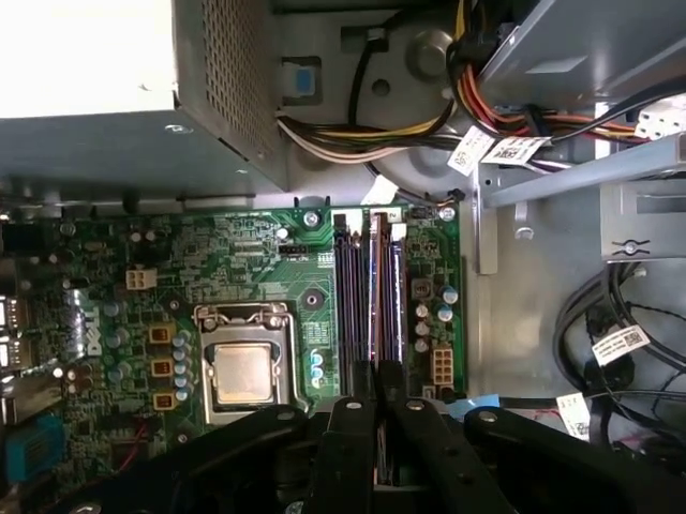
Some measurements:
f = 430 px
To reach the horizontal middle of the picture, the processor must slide right.
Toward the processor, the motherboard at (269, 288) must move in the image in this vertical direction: down.
